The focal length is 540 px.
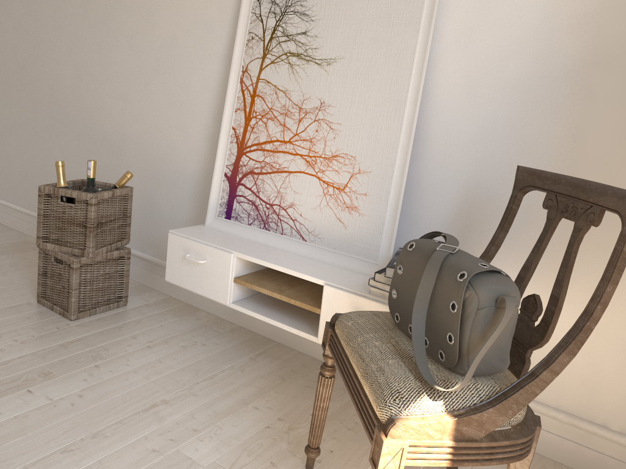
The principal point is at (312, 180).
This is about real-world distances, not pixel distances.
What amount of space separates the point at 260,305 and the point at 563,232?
105 cm

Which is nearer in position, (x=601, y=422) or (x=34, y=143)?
(x=601, y=422)

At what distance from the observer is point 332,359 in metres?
1.43

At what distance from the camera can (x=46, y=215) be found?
2271 millimetres

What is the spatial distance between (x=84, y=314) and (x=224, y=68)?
1203 millimetres

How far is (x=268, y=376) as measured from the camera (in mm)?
1963

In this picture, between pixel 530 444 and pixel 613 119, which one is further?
pixel 613 119

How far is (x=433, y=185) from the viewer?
1835 mm

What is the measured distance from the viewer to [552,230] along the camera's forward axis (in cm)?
129

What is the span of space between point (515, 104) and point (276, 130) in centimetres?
87

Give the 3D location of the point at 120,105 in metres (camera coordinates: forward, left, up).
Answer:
(2.78, 0.99, 0.39)

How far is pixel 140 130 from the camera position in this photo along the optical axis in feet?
8.87

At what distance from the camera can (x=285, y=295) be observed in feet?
5.96

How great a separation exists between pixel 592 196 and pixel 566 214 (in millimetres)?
82

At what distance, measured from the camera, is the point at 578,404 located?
5.29ft

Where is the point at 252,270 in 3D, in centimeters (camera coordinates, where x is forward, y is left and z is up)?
(202, 23, -34)

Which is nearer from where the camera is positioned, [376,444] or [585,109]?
[376,444]

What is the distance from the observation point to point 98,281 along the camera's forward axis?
2317mm

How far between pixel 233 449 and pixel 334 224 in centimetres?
78

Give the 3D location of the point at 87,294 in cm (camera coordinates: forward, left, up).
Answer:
(228, 96, -48)

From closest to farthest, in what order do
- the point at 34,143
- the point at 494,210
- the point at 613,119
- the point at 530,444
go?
the point at 530,444 < the point at 613,119 < the point at 494,210 < the point at 34,143

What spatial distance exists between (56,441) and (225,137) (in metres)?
1.21

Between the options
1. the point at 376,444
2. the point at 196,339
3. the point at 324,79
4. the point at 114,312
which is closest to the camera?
the point at 376,444
